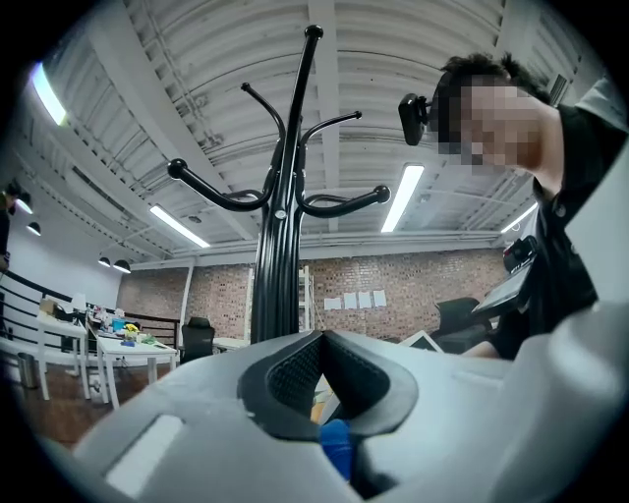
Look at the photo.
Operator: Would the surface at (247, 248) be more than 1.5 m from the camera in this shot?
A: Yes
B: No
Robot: A
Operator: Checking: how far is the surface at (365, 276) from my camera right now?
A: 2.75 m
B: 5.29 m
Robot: A
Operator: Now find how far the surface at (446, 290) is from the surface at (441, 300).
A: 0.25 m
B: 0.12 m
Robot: A
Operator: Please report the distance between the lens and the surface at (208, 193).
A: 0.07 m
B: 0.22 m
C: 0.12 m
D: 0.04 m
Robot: C
